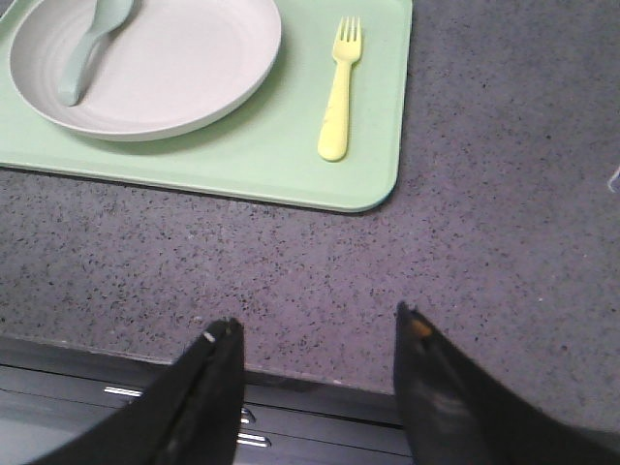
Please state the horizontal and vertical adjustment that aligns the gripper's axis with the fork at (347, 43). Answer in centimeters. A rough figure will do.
3 cm to the right; 7 cm up

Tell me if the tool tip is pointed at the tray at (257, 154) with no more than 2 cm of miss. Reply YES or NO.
NO

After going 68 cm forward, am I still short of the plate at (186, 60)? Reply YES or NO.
NO

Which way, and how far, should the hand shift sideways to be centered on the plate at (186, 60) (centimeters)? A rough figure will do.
11 cm to the left

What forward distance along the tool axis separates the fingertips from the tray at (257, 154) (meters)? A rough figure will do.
0.27 m

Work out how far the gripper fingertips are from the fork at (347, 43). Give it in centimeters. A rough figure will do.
37 cm

